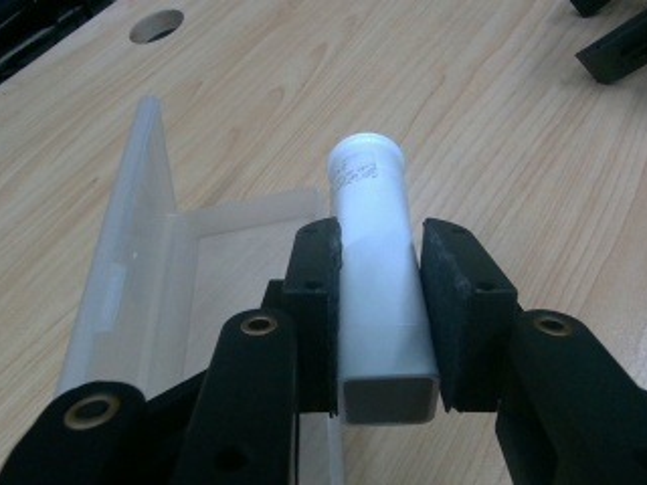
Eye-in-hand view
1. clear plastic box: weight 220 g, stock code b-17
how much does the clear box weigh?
the clear box weighs 220 g.
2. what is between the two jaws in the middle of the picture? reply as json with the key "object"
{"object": "white tube"}
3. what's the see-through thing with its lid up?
it's an open clear plastic box.
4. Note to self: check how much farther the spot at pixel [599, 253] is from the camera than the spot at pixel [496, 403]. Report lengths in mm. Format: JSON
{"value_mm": 102}
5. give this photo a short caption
gripper holding a white tube
